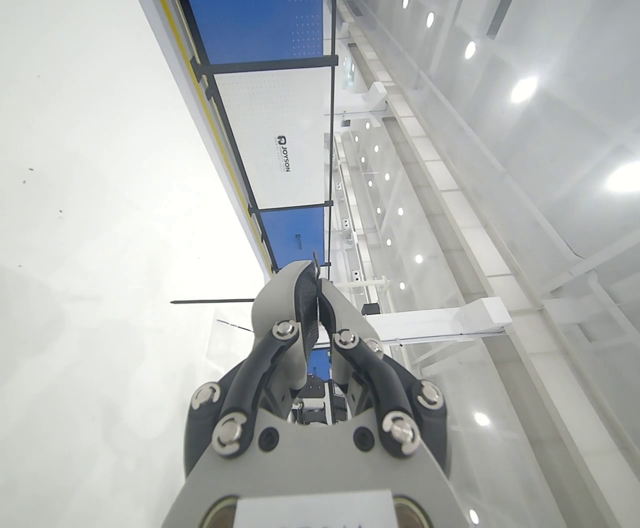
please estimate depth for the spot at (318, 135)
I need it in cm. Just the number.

213.9

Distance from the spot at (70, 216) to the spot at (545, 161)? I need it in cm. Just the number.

436.5

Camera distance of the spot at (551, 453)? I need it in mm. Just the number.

2613

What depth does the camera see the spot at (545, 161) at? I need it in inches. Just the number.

111.6

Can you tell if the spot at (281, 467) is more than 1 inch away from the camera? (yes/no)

Yes.

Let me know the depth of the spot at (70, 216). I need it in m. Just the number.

0.172

